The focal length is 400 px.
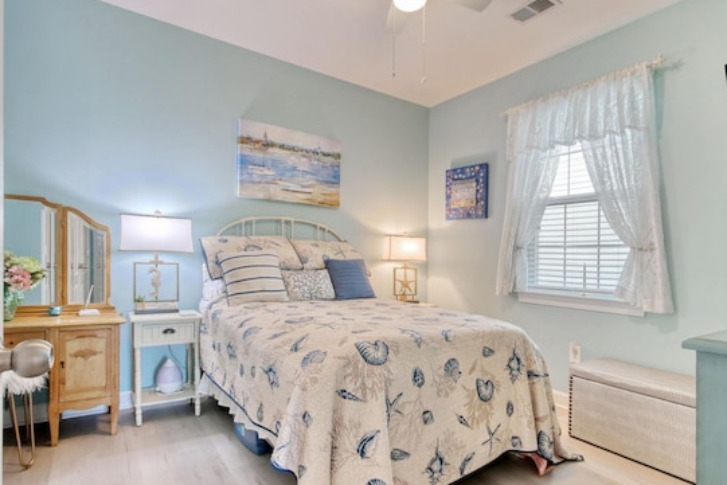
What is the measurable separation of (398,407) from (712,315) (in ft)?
6.90

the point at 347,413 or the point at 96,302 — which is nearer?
the point at 347,413

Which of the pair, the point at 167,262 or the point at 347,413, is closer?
the point at 347,413

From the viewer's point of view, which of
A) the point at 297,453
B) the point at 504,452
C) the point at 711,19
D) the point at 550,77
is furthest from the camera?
the point at 550,77

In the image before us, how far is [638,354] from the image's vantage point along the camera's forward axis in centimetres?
266

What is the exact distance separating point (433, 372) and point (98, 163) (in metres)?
2.65

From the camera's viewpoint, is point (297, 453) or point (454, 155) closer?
point (297, 453)

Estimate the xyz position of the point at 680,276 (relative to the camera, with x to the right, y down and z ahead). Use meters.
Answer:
(2.01, 0.21, 2.49)

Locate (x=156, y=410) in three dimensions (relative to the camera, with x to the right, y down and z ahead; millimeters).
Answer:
(-1467, 1196, 2856)

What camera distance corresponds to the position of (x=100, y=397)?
7.95 feet

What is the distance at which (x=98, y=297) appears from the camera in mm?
2807

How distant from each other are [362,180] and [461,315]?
212cm

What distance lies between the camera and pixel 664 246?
254cm

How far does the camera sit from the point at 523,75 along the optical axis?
11.5ft

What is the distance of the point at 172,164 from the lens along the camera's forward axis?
311 centimetres

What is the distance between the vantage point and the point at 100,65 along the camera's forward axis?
2.88 metres

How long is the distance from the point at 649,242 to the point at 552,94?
4.50 ft

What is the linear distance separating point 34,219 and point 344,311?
6.77ft

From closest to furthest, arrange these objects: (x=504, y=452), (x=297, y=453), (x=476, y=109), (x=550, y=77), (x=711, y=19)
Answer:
(x=297, y=453) < (x=504, y=452) < (x=711, y=19) < (x=550, y=77) < (x=476, y=109)

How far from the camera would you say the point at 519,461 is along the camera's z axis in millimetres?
2157

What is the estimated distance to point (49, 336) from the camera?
7.50ft

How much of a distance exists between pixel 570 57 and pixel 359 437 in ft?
10.5

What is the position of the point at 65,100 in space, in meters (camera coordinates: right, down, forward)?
(-1.97, -0.94, 2.76)
